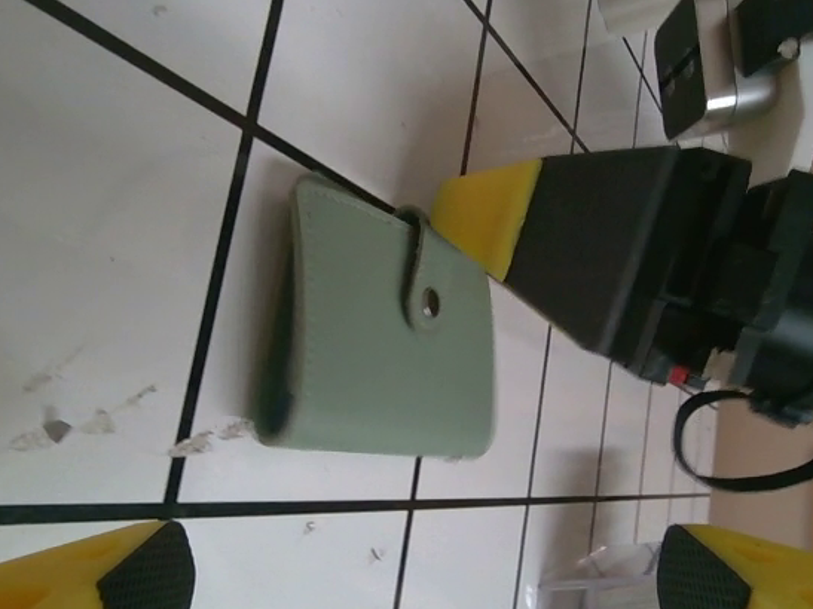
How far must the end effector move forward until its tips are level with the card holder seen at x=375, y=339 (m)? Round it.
0.09 m
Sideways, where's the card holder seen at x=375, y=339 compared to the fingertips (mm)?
Left by 14 mm
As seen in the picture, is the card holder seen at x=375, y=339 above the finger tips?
Yes
